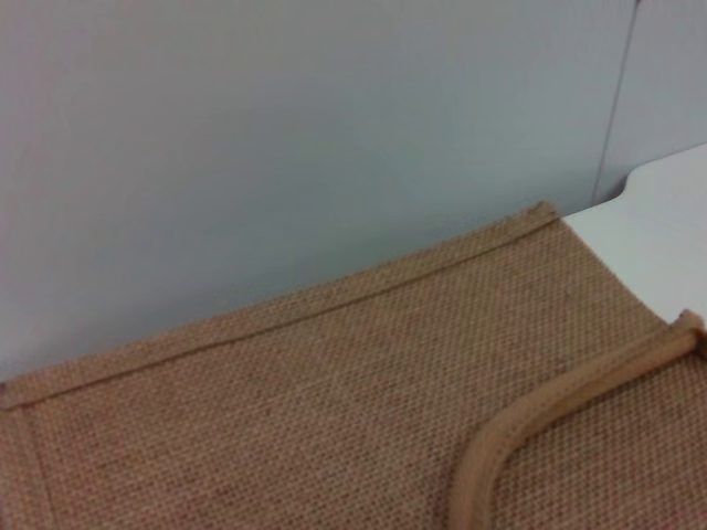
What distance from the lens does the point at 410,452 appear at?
268 mm

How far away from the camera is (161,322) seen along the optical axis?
13.19 inches

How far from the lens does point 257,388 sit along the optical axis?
11.42 inches

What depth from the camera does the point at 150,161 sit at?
0.292 metres

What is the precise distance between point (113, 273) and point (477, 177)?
0.211m

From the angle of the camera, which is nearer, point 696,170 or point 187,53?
point 187,53

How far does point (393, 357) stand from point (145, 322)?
0.404ft

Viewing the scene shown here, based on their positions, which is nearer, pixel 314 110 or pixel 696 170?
pixel 314 110

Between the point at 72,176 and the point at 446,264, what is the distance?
186 mm

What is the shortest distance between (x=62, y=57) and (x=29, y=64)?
1.2 centimetres

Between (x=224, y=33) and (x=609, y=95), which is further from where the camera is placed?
(x=609, y=95)

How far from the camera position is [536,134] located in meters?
0.404

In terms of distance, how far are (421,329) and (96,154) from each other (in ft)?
0.533

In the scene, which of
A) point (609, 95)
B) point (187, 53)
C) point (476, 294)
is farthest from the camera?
point (609, 95)

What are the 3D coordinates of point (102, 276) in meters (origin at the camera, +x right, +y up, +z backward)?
(-0.111, -0.004, -0.307)

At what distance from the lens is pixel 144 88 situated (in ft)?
0.906

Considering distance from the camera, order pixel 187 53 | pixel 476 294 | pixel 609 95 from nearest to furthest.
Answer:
1. pixel 187 53
2. pixel 476 294
3. pixel 609 95

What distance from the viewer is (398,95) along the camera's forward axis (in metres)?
0.340

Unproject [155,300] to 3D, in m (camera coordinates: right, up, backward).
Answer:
(-0.092, -0.016, -0.327)

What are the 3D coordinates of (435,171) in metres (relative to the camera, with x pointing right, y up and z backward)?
(0.050, 0.054, -0.378)

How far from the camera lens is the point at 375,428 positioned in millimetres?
276

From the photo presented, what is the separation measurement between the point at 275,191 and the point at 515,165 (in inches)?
6.24

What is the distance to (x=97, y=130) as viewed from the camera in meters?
0.275
